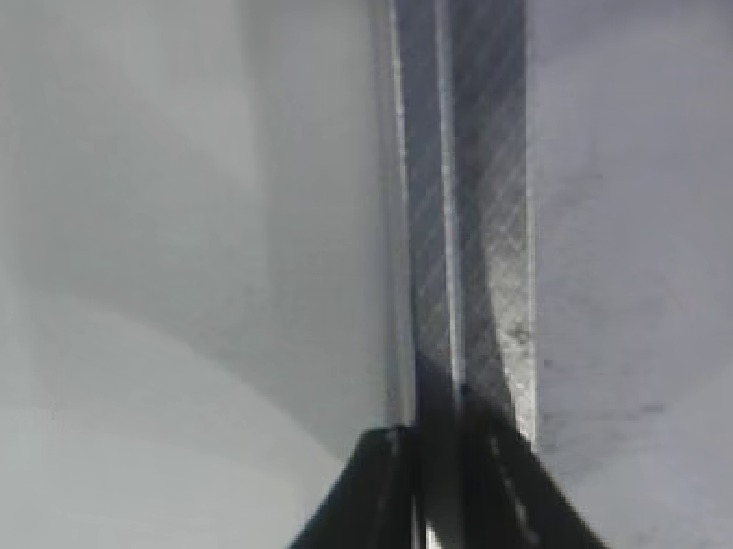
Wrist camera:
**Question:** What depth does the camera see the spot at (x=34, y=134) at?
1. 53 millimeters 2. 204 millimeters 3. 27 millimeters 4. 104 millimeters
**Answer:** 4

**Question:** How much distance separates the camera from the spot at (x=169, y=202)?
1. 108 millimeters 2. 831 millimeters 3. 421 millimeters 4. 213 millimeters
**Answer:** 1

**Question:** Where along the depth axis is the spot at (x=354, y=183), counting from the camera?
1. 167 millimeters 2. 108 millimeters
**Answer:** 2

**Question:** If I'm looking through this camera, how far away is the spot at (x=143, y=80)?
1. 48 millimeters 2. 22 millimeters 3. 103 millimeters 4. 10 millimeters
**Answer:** 3

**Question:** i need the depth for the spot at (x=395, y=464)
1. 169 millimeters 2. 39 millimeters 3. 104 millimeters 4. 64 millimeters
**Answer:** 3

